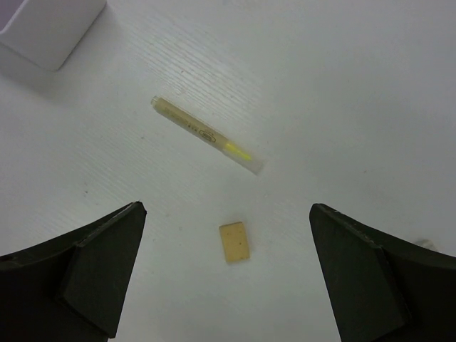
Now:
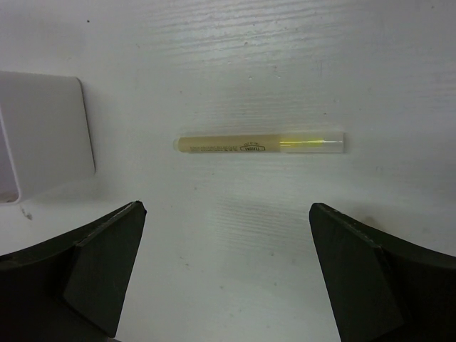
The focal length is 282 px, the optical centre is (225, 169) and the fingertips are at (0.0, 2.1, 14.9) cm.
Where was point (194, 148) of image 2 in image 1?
[167, 110]
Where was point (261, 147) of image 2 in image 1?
[214, 138]
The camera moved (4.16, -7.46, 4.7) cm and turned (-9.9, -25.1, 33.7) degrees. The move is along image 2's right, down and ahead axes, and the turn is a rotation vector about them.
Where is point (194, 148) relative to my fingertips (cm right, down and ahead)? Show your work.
Match in image 1: (167, 110)
Lens distortion: small
With the camera's turn undone = (167, 110) rotated by (9.9, 25.1, -33.7) degrees = (247, 68)
Parallax in y = 68 − 148 = -80 px
Pixels from centre = 68 − 169 = -101 px
Depth = (focal length × move down − pixels from centre × move ahead) ÷ parallax = (282 × (-7.46) − (-101) × 4.7) ÷ (-80) = (-2103.72 − (-474.7)) ÷ (-80) = -1629.02 ÷ (-80) = 20.4 cm
Right of the camera = (x − centre x) × depth ÷ focal length = (194 − 225) × 20.4 ÷ 282 = -2.2 cm
Down from the camera = (y − centre y) × depth ÷ focal length = (148 − 169) × 20.4 ÷ 282 = -1.5 cm
From the fingertips = (right, down, depth) − fingertips = (-2.2, -1.5, 20.4) − (0.0, 2.1, 14.9) = (-2.2, -3.6, 5.5) cm
Would the fingertips close on that exact spot? no
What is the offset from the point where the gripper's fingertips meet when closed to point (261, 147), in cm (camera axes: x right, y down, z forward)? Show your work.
Match in image 1: (214, 138)
Lens distortion: small
With the camera's turn undone = (214, 138) rotated by (9.9, 25.1, -33.7) degrees = (305, 60)
Parallax in y = 60 − 147 = -87 px
Pixels from centre = 60 − 169 = -109 px
Depth = (focal length × move down − pixels from centre × move ahead) ÷ parallax = (282 × (-7.46) − (-109) × 4.7) ÷ (-87) = (-2103.72 − (-512.3)) ÷ (-87) = -1591.42 ÷ (-87) = 18.3 cm
Right of the camera = (x − centre x) × depth ÷ focal length = (261 − 225) × 18.3 ÷ 282 = 2.3 cm
Down from the camera = (y − centre y) × depth ÷ focal length = (147 − 169) × 18.3 ÷ 282 = -1.4 cm
From the fingertips = (right, down, depth) − fingertips = (2.3, -1.4, 18.3) − (0.0, 2.1, 14.9) = (2.3, -3.5, 3.4) cm
Would the fingertips close on that exact spot? no
